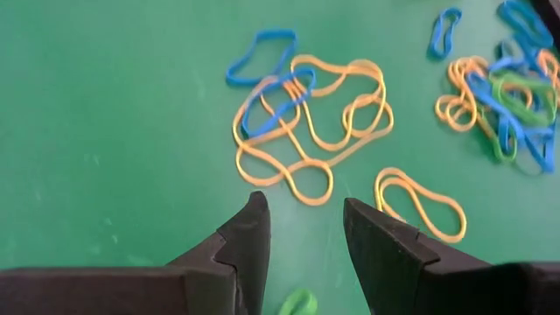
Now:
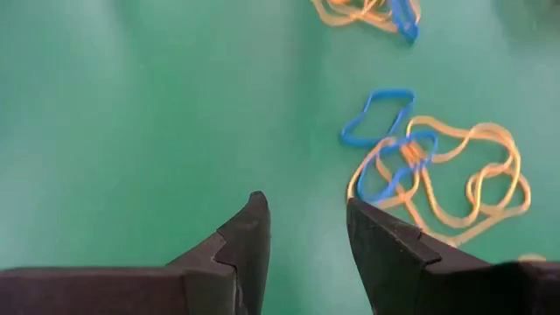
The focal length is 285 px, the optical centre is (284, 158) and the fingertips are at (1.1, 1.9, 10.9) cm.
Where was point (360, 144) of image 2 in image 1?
[245, 81]
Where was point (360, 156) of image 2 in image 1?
[245, 92]
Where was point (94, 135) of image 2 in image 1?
out of view
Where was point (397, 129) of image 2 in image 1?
[282, 67]
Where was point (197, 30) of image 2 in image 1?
out of view
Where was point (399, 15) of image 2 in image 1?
out of view
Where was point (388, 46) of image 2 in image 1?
out of view
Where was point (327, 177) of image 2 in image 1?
[214, 114]
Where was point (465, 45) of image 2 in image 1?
out of view
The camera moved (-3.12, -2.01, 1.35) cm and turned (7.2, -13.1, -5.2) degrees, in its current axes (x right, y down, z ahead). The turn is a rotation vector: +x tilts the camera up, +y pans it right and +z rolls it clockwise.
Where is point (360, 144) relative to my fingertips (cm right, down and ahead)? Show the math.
Match in image 1: (245, 81)
Lens distortion: small
Without the rotation = (245, 81) rotated by (-7.2, 13.1, 5.2) degrees = (316, 118)
Shift in x = 316 − 360 = -44 px
Pixels from centre = 316 − 284 = 32 px
Depth = (focal length × move right − pixels from centre × move ahead) / shift = (285 × (-3.12) − 32 × 1.35) / (-44) = (-889.2 − 43.2) / (-44) = -932.4 / (-44) = 21.2 cm
Right of the camera = (x − centre x) × depth / focal length = (360 − 284) × 21.2 / 285 = 5.7 cm
Down from the camera = (y − centre y) × depth / focal length = (144 − 158) × 21.2 / 285 = -1.0 cm
From the fingertips = (right, down, depth) − fingertips = (5.7, -1.0, 21.2) − (1.1, 1.9, 10.9) = (4.6, -2.9, 10.3) cm
Is that point where the fingertips would close? no
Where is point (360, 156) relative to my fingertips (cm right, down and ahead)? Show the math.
Match in image 1: (245, 92)
Lens distortion: small
Without the rotation = (245, 92) rotated by (-7.2, 13.1, 5.2) degrees = (315, 129)
Shift in x = 315 − 360 = -45 px
Pixels from centre = 315 − 284 = 31 px
Depth = (focal length × move right − pixels from centre × move ahead) / shift = (285 × (-3.12) − 31 × 1.35) / (-45) = (-889.2 − 41.85) / (-45) = -931.05 / (-45) = 20.7 cm
Right of the camera = (x − centre x) × depth / focal length = (360 − 284) × 20.7 / 285 = 5.5 cm
Down from the camera = (y − centre y) × depth / focal length = (156 − 158) × 20.7 / 285 = -0.1 cm
From the fingertips = (right, down, depth) − fingertips = (5.5, -0.1, 20.7) − (1.1, 1.9, 10.9) = (4.4, -2.0, 9.8) cm
Is that point where the fingertips would close? no
